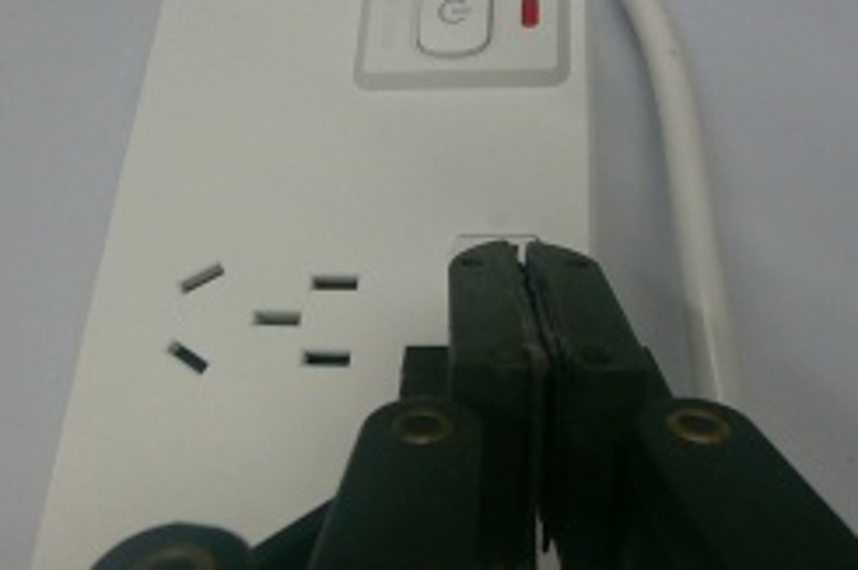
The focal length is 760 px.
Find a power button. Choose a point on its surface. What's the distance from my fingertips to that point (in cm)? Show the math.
Where the fingertips would meet: at (510, 305), depth ≈ 11.2 cm
Power button: at (453, 29), depth ≈ 13.7 cm
Ahead = object depth - fingertip depth = 13.7 - 11.2 = 2.5 cm
Right of the fingertips ≈ -0.8 cm
Down from the fingertips ≈ -4.8 cm
Distance = √(ahead² + right² + down²) = √(2.5² + (-0.8)² + (-4.8)²) = 5.5 cm
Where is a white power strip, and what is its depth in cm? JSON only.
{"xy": [362, 131], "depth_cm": 13.5}
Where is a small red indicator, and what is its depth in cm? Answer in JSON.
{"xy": [530, 1], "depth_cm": 13.7}
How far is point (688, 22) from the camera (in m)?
0.162
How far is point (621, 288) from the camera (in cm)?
14.3
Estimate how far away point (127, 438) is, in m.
0.120
